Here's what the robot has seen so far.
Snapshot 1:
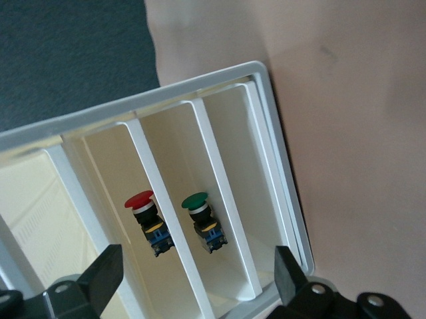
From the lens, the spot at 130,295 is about 25 centimeters away.
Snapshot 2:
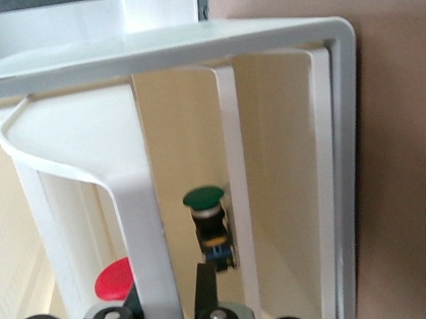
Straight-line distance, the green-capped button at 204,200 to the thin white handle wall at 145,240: 24 centimeters.
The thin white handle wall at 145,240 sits 12 centimeters from the camera.
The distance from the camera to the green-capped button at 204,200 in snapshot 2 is 36 centimeters.
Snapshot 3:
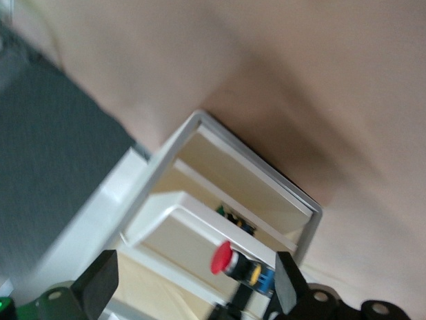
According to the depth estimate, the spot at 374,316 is 9 centimeters from the camera.
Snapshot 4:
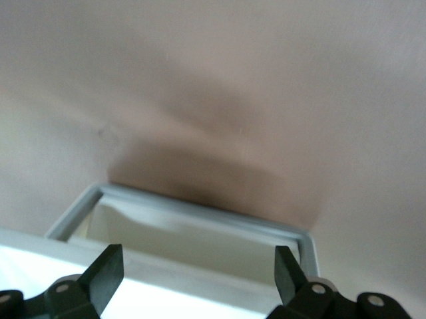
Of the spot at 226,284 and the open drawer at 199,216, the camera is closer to the spot at 226,284.
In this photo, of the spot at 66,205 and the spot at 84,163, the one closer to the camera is the spot at 84,163.
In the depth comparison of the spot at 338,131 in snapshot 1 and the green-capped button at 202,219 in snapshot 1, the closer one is the spot at 338,131 in snapshot 1.
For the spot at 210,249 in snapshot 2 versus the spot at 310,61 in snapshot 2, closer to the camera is the spot at 310,61 in snapshot 2.
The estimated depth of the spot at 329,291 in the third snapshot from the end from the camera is 34 centimeters.
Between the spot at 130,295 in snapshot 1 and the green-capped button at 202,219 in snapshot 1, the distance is 13 centimeters.
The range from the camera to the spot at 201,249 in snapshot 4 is 34 centimeters.
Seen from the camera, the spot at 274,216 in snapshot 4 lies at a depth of 31 centimeters.
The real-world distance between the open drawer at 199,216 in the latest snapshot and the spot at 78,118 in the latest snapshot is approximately 18 centimeters.
